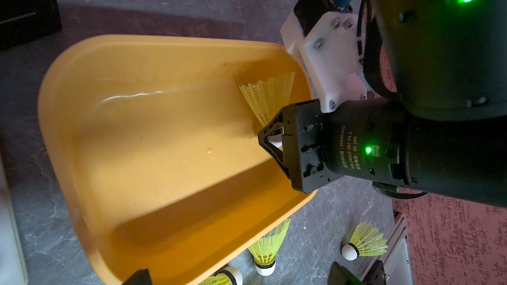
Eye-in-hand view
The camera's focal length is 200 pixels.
Question: Turning the photo 90 degrees so its right edge becomes the bottom, would the shuttlecock at (366, 244) be below or above the gripper?
Answer: below

Question: Would a gripper nudging the shallow orange-yellow plastic storage box at (174, 189) straight to the image's vertical midline push it left or right?
Answer: right

